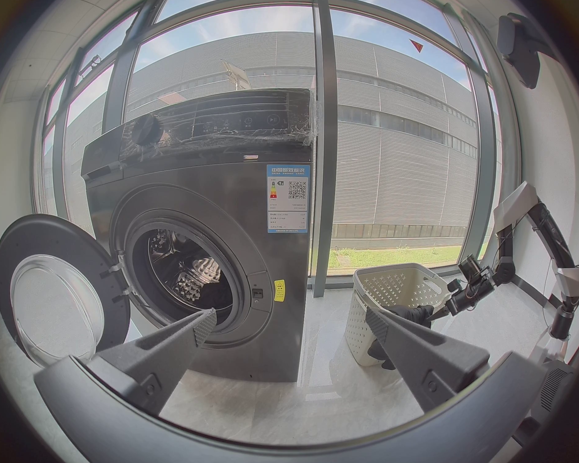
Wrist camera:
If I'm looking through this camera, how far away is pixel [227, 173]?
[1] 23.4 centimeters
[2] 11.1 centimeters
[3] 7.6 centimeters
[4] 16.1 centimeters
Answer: 1
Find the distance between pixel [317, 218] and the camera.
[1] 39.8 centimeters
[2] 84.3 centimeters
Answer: 2
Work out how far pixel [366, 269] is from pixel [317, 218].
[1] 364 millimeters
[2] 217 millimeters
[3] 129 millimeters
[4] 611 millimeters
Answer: 1
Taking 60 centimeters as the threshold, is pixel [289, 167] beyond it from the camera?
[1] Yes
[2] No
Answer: 2
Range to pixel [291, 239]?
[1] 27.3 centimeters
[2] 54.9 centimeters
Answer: 1
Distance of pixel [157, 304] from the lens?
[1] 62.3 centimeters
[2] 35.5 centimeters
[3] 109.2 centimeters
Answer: 2
